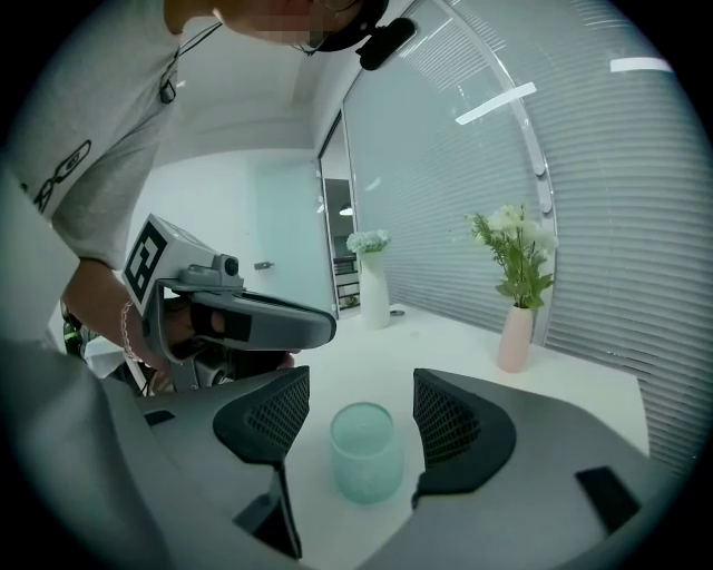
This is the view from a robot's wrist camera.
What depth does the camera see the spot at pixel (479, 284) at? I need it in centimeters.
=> 48.8 cm.
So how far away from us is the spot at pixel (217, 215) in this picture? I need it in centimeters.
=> 149.3 cm.
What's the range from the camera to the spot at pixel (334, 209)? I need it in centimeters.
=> 201.1 cm.
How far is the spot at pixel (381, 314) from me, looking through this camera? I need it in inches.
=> 19.5 in.
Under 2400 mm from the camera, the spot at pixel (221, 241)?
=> Yes.
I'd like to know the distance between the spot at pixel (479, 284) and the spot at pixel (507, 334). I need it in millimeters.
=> 305 mm.
